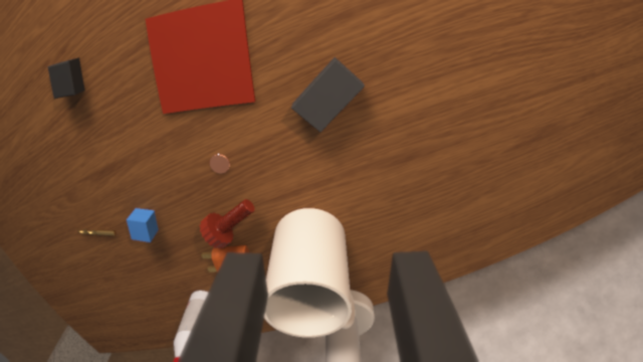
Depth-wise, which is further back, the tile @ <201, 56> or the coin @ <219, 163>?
the coin
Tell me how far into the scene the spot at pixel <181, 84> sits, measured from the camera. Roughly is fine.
29cm
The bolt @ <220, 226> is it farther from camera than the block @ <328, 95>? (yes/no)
yes
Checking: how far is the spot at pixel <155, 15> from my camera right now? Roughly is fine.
26cm
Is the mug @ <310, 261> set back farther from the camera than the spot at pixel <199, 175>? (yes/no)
no
